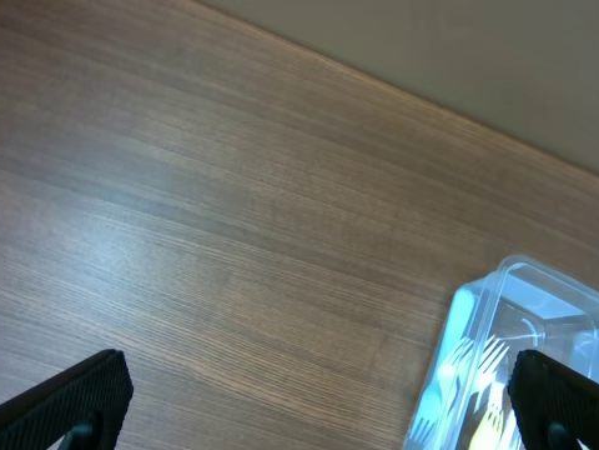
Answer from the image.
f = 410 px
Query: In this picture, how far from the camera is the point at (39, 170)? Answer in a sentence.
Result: The distance from the camera to the point at (39, 170) is 41.3 centimetres.
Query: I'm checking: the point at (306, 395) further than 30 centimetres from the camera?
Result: Yes.
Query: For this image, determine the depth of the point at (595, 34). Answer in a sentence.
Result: The camera depth at the point at (595, 34) is 33.4 centimetres.
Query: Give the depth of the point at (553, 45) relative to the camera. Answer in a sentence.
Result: The camera is separated from the point at (553, 45) by 36.1 centimetres.
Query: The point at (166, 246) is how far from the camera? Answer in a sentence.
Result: From the lens, the point at (166, 246) is about 40.5 centimetres away.
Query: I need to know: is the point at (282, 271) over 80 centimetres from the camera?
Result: No.
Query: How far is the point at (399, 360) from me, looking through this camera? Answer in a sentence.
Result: The distance between the camera and the point at (399, 360) comes out to 39.9 centimetres.
